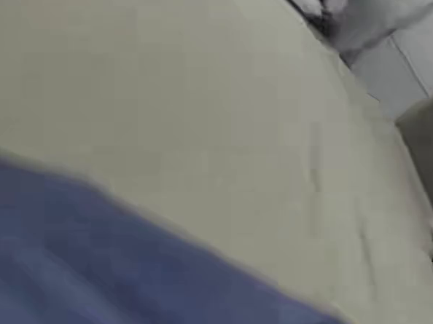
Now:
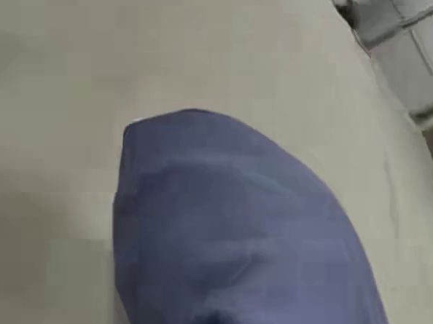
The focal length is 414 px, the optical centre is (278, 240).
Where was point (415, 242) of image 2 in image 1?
[352, 201]
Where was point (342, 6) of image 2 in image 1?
[317, 18]
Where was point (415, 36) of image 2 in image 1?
[398, 40]
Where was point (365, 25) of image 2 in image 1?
[348, 35]
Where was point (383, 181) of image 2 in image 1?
[305, 132]
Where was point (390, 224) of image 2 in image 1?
[306, 171]
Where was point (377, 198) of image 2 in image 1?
[286, 141]
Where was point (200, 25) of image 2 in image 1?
out of view
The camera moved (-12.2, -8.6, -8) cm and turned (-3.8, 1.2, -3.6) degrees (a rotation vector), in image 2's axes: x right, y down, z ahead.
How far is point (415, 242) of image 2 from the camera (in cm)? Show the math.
Match in image 1: (352, 201)
Lens distortion: too large to triangulate
Estimated depth ≈ 62.4 cm
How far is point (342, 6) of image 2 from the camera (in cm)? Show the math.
Match in image 1: (317, 18)
Lens distortion: too large to triangulate
Estimated depth ≈ 226.0 cm
